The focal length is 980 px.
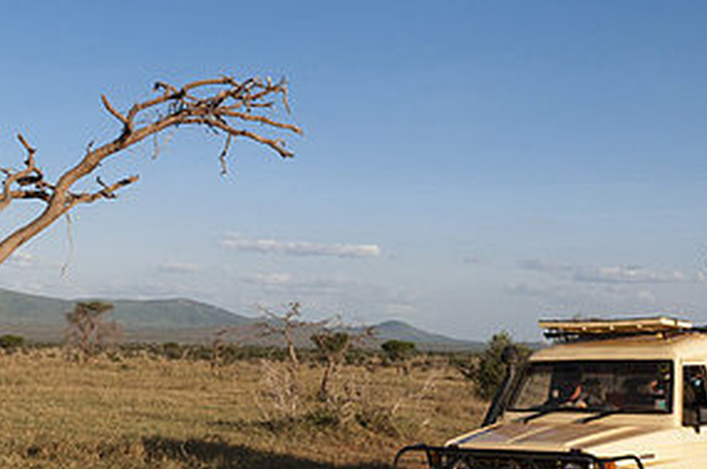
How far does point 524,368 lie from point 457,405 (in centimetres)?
1776

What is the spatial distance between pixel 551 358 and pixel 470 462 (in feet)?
6.09

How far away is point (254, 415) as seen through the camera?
886 inches

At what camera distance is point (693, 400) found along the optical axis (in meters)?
9.11

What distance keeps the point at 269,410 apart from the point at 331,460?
6.59 m

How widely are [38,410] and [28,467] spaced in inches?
360

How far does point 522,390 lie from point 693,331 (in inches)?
66.8

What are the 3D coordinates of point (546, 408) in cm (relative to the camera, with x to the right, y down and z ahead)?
(179, 164, 968)

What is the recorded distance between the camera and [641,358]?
9.07 metres

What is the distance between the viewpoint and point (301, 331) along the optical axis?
19.4m

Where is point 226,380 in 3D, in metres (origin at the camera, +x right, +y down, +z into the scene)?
(-4.87, 5.60, 37.15)

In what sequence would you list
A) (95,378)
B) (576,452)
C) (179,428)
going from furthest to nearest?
(95,378), (179,428), (576,452)

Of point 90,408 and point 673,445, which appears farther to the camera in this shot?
point 90,408

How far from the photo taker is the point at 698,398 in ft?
30.1

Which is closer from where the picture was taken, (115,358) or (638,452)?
(638,452)

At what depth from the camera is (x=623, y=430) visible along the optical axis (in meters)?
8.45

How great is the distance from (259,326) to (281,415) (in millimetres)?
1861

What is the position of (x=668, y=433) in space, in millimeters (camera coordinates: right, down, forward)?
(2512, 1607, 8462)

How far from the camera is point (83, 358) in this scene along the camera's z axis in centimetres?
5199

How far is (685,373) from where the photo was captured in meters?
9.09

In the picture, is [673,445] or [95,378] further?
[95,378]

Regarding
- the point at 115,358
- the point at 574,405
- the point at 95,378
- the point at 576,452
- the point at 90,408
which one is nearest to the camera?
the point at 576,452

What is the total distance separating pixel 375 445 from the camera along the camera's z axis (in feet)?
56.8
